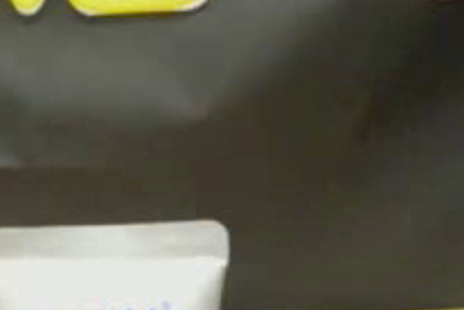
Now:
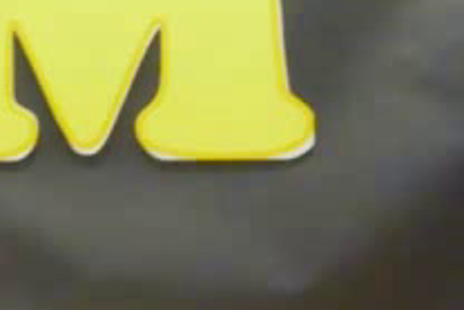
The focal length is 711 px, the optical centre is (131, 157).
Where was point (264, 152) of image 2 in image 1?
[169, 5]
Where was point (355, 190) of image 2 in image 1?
[245, 33]
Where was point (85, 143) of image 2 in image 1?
[26, 6]
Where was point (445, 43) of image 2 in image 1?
out of view
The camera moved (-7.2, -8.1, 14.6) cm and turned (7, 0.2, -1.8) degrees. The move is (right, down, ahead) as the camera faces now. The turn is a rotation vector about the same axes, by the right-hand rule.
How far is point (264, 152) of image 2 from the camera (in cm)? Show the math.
Match in image 1: (169, 5)
Lens distortion: too large to triangulate
Estimated depth ≈ 59.2 cm
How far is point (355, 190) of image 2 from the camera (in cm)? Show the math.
Match in image 1: (245, 33)
Lens distortion: too large to triangulate
Estimated depth ≈ 57.4 cm
